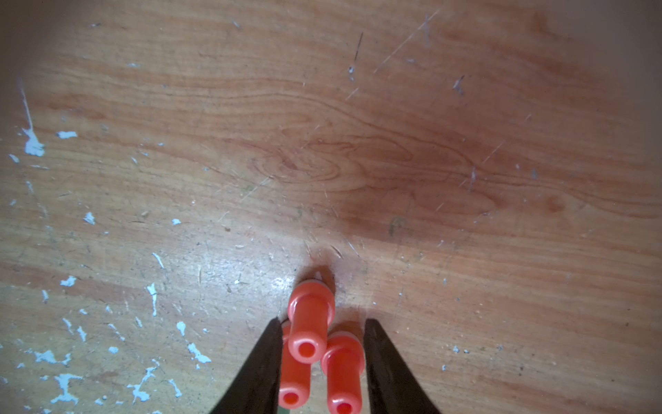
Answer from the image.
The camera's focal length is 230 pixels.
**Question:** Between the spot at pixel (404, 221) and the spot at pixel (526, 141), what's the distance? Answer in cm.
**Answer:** Around 7.0 cm.

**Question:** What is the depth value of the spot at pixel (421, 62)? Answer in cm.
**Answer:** Around 11.0 cm.

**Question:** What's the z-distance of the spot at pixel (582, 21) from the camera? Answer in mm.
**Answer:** Around 104 mm.

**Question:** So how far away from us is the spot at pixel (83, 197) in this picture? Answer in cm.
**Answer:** Depth: 13.0 cm.

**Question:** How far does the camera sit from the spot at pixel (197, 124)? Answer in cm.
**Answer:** 11.9 cm from the camera.

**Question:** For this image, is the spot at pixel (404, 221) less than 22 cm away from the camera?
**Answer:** Yes.

